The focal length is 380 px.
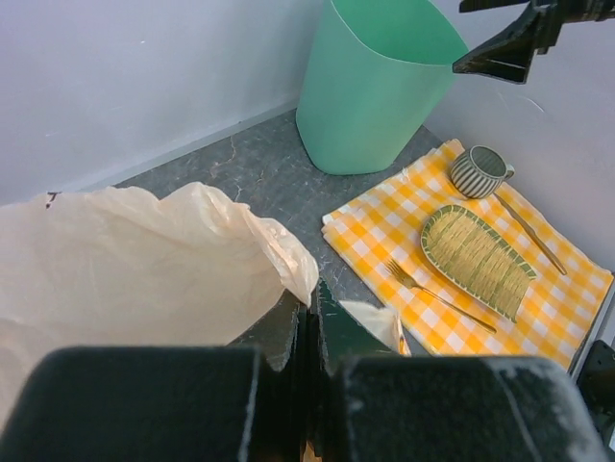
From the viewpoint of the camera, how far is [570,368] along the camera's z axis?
0.62 meters

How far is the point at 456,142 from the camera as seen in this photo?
2.848ft

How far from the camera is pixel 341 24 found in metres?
0.52

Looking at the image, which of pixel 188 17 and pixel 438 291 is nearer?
pixel 188 17

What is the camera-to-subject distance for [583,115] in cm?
70.0

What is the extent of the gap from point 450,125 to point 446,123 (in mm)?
11

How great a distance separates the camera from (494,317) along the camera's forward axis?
0.64 m

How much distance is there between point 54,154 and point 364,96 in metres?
0.44

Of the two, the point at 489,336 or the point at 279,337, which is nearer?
the point at 279,337

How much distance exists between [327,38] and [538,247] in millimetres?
580

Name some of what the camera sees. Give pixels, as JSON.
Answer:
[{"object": "bag", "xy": [125, 260]}]

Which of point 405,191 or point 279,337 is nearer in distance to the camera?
point 279,337

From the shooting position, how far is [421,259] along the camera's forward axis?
2.160ft

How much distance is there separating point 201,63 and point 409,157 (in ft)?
1.50

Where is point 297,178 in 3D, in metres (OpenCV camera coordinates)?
(-0.028, -0.098, 0.687)

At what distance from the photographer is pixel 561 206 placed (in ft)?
2.65

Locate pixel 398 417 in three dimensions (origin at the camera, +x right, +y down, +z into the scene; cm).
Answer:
(0.7, 1.5, 3.0)

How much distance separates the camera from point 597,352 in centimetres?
64.8
